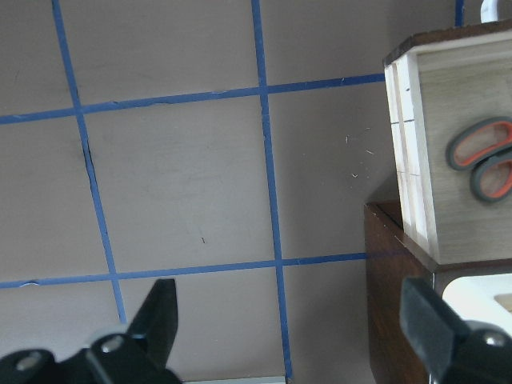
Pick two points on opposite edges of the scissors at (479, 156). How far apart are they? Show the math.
True size ≈ 7.2 cm
Edges: (479, 122), (479, 198)
Apparent size = 198 - 122 = 76 px
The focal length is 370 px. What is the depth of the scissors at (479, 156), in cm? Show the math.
Distance = focal length * true size / apparent size = 370 * 7.2 / 76 = 35.1 cm
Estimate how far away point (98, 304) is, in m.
0.541
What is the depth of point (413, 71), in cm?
30.9
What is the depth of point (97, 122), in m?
0.476
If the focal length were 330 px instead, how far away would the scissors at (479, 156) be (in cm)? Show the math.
Distance = focal length * true size / apparent size = 330 * 7.2 / 76 = 31.3 cm
